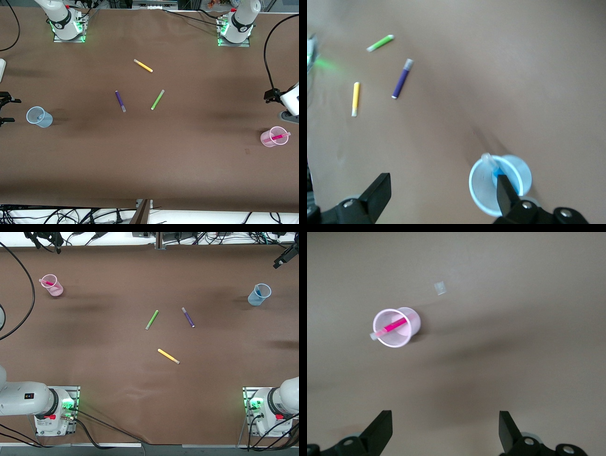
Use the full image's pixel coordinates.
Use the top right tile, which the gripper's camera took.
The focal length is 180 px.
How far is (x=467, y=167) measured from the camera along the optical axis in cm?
41.2

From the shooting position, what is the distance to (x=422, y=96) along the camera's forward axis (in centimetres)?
51.4

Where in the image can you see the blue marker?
(498, 172)

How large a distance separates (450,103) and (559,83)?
0.24 meters

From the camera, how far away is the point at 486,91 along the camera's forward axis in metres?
0.41

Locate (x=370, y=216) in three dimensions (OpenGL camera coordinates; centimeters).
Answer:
(-5.5, -6.6, -11.3)

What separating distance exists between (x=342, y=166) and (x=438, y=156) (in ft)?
1.49

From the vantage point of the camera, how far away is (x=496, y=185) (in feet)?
1.21

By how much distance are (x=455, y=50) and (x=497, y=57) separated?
0.12 meters

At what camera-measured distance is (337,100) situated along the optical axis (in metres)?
0.77

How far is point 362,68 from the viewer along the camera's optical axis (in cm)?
70.1

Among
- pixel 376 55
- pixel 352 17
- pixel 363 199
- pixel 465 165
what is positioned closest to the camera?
pixel 363 199

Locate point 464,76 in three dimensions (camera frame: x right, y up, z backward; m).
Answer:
(0.018, 0.090, -0.451)

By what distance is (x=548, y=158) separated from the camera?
33.0cm

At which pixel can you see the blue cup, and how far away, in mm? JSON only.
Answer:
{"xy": [480, 186], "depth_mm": 327}

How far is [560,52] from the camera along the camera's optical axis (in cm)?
34.4

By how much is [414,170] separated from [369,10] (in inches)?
26.60

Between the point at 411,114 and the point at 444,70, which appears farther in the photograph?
the point at 411,114
